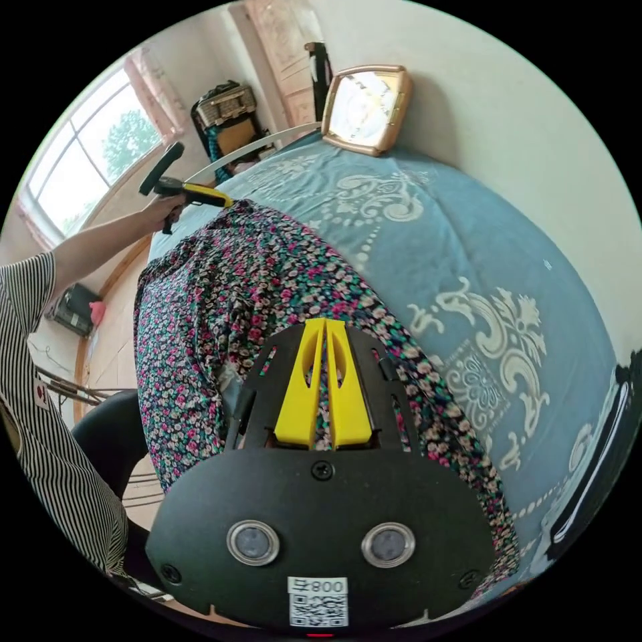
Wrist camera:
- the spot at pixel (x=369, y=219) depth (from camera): 33.5 centimetres
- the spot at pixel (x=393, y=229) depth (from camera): 31.3 centimetres
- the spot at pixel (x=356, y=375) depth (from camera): 8.1 centimetres
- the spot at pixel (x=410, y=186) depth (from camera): 35.4 centimetres
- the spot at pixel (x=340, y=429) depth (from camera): 6.2 centimetres
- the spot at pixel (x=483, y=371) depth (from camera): 19.4 centimetres
